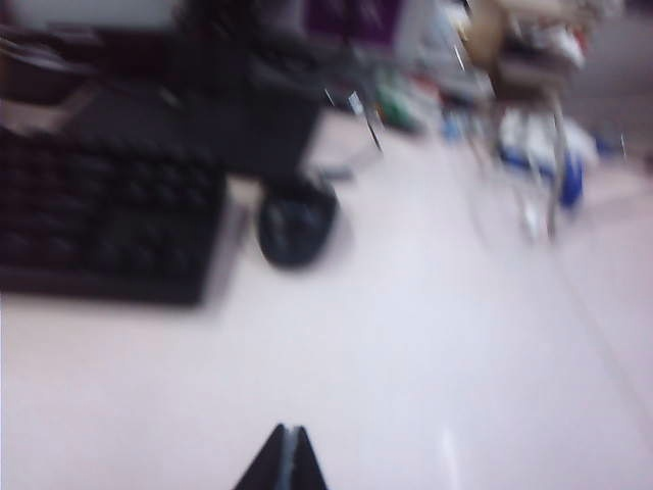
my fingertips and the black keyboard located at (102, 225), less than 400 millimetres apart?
Yep.
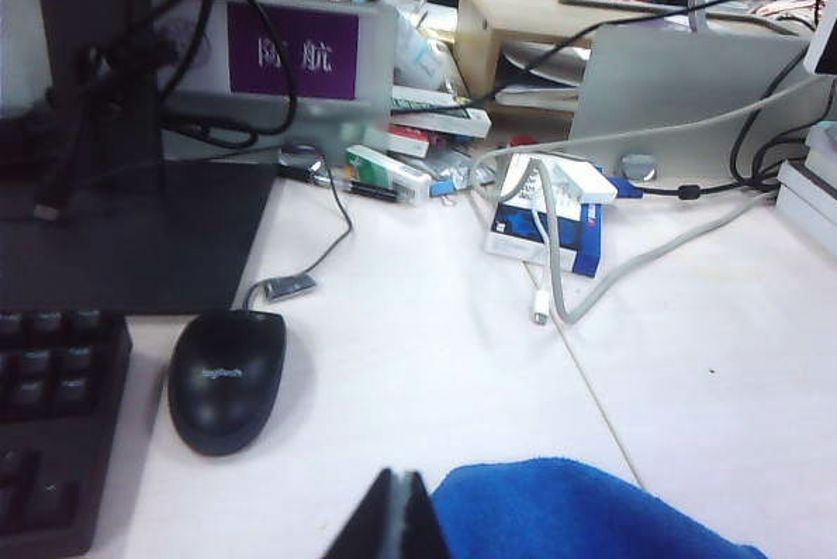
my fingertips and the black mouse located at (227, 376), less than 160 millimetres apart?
Nope.
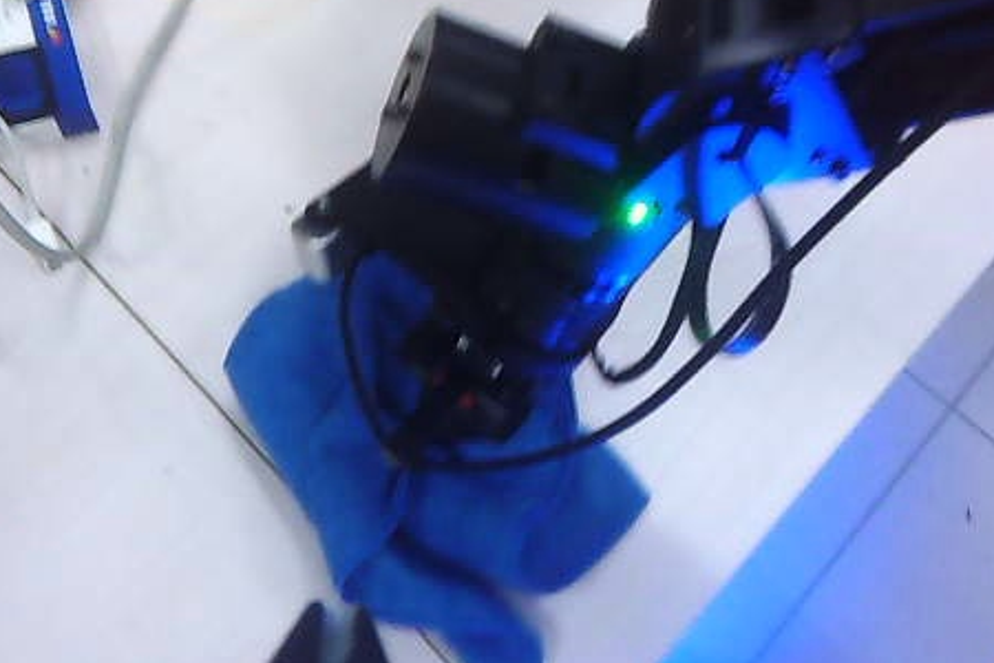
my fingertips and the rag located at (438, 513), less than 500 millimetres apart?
Yep.
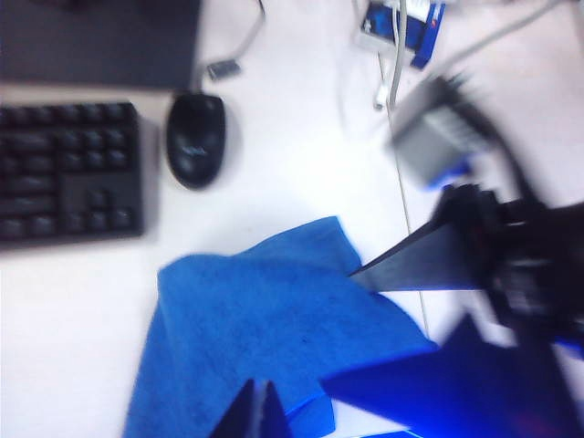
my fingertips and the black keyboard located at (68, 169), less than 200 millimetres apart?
Nope.
